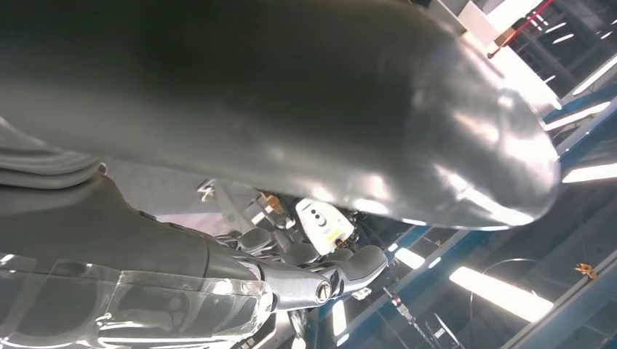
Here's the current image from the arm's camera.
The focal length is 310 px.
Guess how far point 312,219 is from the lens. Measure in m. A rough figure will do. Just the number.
2.04
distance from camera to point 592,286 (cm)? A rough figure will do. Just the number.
187
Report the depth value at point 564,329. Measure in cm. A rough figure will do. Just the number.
188
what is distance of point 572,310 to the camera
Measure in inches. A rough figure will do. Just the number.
74
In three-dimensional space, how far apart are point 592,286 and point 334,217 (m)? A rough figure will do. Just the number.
1.60
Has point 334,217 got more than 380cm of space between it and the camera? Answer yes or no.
no
